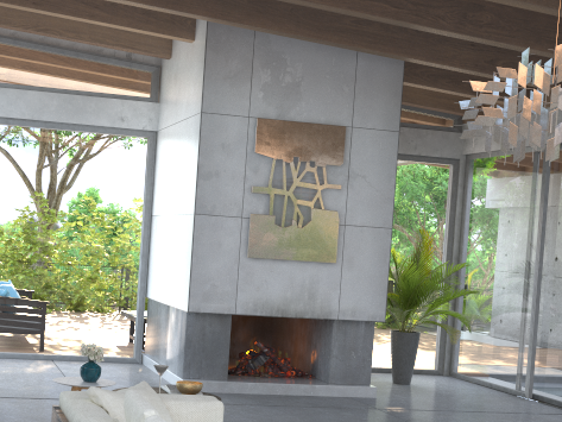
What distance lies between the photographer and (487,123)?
191 inches

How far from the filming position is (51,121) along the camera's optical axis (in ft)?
38.5

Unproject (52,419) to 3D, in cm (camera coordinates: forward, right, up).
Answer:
(608, -135, -123)

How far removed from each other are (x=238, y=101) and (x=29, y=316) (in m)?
3.60

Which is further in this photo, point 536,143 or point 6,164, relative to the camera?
point 6,164

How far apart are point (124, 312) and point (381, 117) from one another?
12.2 ft

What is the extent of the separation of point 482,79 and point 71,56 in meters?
4.51

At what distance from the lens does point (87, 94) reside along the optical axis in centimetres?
1185

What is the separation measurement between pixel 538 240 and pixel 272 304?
124 inches

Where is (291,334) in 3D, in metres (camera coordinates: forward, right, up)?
(11.81, 0.12, -1.39)

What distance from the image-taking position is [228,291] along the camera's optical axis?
400 inches

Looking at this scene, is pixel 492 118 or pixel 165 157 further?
pixel 165 157

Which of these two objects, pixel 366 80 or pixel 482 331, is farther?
pixel 482 331

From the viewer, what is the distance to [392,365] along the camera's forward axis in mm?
11963

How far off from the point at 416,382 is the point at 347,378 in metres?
1.83

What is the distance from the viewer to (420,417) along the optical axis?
9536 mm

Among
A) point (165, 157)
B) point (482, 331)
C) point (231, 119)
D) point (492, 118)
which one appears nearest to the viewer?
point (492, 118)

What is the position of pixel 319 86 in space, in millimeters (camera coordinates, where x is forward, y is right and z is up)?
(10479, 364, 1214)

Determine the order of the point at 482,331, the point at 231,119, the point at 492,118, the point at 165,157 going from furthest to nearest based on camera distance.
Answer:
the point at 482,331 > the point at 165,157 > the point at 231,119 > the point at 492,118

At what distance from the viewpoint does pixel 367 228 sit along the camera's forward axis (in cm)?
1062

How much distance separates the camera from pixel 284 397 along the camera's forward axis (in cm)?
1015

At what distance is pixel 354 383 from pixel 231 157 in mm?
2625

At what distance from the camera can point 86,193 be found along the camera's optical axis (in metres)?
11.9
